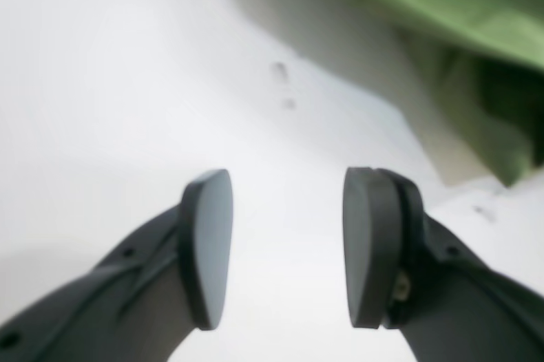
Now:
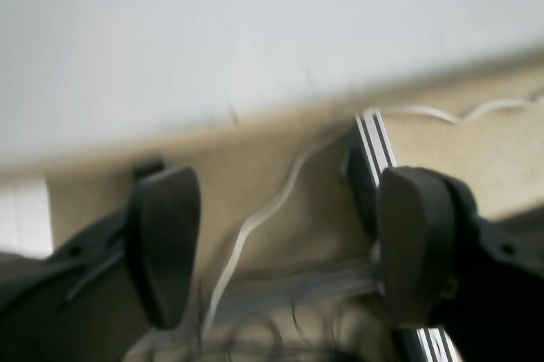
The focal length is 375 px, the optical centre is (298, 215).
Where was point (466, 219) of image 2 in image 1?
on the gripper
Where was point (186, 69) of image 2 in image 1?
out of view
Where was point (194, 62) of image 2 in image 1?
out of view
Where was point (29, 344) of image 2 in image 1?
on the gripper
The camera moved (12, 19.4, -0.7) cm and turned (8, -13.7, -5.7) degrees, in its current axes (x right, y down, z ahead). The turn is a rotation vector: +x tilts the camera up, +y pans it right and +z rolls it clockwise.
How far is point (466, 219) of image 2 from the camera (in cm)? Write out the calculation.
In image 1: it moves with the camera, so can't triangulate
Depth by eye ≈ 8.0 cm
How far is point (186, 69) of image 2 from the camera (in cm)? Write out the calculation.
In image 1: out of view, so can't triangulate
Depth by eye ≈ 16.0 cm
